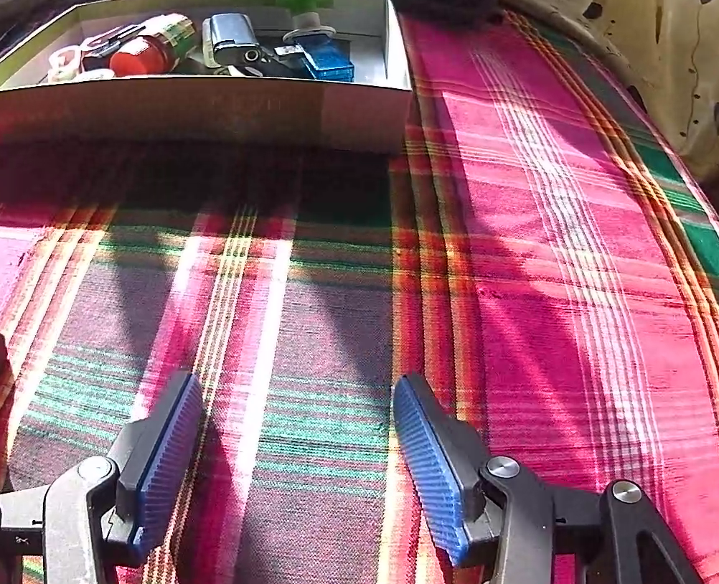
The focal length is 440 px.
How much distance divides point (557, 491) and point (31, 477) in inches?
5.43

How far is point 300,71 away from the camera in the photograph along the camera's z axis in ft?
0.764

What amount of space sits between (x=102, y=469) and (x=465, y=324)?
0.116m

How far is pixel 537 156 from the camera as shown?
0.698 ft

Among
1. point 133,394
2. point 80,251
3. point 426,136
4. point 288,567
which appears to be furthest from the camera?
point 426,136

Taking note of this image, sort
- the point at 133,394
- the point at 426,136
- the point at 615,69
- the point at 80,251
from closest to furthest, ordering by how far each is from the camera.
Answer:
1. the point at 133,394
2. the point at 80,251
3. the point at 426,136
4. the point at 615,69

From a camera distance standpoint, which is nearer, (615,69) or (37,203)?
(37,203)

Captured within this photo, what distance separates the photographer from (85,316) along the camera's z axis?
13.0 cm

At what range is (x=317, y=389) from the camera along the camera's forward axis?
127 millimetres

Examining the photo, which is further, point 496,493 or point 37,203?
point 37,203

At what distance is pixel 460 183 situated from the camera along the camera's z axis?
0.620 ft

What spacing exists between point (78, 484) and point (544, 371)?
13.6 cm

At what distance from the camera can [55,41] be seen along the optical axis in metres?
0.221

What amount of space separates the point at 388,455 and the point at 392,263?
2.71 inches

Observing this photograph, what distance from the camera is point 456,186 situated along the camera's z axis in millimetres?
187

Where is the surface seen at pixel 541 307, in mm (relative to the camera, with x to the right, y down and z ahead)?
(68, 6, 154)

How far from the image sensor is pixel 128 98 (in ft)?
0.540

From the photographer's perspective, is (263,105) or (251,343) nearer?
(251,343)

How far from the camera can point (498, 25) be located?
1.128 ft

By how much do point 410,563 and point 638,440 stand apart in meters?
0.090

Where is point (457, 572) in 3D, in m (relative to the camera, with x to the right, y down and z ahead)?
(0.029, 0.075, 0.100)

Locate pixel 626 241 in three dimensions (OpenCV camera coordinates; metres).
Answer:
(0.128, -0.022, 0.183)

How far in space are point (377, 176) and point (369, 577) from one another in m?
0.152
